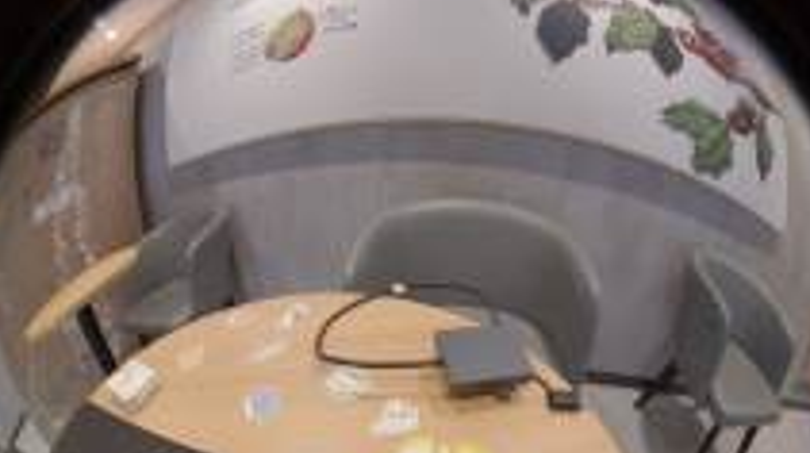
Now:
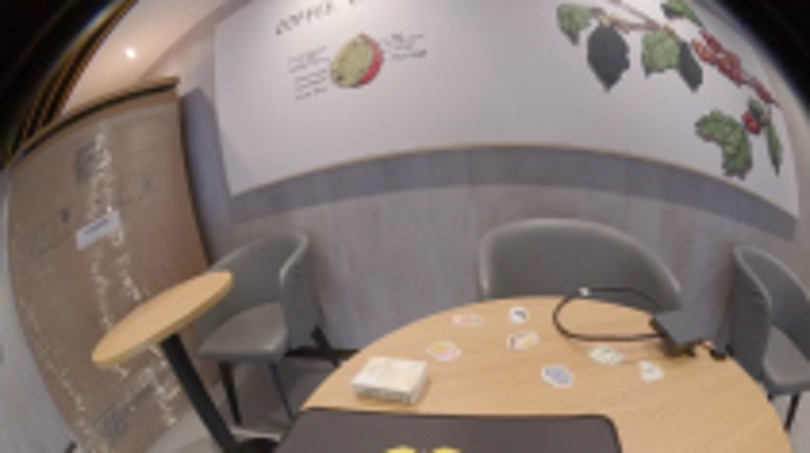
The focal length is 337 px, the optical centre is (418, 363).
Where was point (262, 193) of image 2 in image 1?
[194, 166]
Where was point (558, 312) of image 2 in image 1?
[339, 316]
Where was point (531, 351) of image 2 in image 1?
[262, 366]
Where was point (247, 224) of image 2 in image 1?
[180, 195]
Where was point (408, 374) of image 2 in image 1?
[135, 382]
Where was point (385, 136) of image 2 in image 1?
[305, 109]
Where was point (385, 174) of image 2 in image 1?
[303, 148]
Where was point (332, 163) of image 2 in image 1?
[254, 136]
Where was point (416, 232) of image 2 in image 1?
[329, 208]
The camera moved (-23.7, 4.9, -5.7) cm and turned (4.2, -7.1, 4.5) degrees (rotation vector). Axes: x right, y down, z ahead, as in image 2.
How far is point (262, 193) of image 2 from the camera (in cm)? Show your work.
Same point in image 1: (194, 166)
Lens distortion: too large to triangulate
Estimated depth ≈ 137.4 cm
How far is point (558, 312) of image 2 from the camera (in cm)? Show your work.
Same point in image 1: (339, 316)
Lens distortion: too large to triangulate
Estimated depth ≈ 43.4 cm
